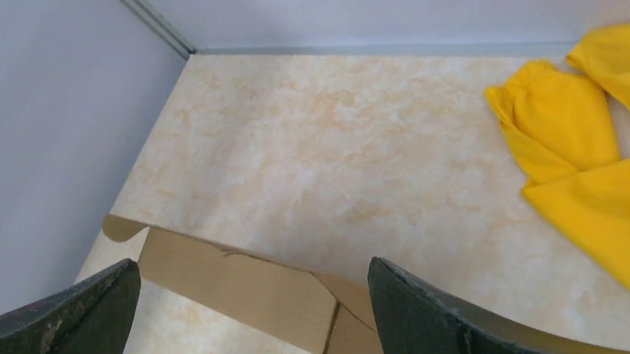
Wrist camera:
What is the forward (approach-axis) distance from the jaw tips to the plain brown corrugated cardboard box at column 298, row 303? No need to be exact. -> Approx. 65 millimetres
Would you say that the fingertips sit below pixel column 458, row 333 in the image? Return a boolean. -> False
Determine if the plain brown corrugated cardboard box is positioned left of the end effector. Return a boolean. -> False
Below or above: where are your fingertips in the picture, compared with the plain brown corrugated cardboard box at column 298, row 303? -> Above
